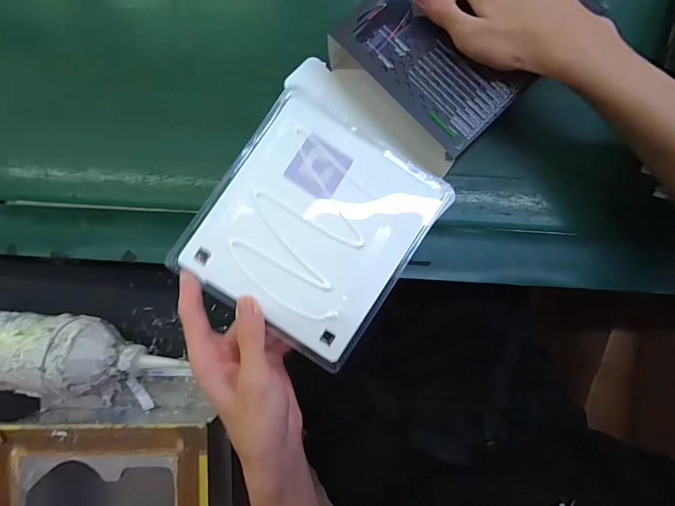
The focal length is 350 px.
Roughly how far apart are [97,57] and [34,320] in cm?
47.3

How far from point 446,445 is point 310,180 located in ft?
1.134

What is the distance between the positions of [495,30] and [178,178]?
1.042ft

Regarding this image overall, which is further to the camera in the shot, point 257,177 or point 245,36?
point 245,36

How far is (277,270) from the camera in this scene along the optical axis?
275mm

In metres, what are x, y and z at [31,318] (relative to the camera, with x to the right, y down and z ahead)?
(-0.288, 0.062, 0.334)

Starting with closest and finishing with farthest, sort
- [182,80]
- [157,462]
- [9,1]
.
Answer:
[157,462]
[9,1]
[182,80]

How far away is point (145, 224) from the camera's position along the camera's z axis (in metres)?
0.364

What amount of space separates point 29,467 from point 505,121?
0.565 meters

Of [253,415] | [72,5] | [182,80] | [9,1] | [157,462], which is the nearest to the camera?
[253,415]

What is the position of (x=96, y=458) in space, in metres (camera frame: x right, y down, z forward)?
(-0.215, 0.183, 0.316)

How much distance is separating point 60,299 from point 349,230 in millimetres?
314

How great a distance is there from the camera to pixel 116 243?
1.180ft

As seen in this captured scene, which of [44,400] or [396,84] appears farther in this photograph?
[44,400]

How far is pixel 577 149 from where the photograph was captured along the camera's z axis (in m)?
0.360

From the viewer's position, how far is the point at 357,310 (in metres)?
0.274

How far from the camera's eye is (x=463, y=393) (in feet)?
1.444

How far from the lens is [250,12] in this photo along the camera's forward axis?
2.411ft

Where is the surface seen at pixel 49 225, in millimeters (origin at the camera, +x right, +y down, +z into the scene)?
(-292, -28, 360)

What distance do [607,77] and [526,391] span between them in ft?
1.061

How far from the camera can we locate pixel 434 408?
0.440 metres

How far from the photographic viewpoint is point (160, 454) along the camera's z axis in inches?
12.31

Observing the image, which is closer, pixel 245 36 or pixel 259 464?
pixel 259 464
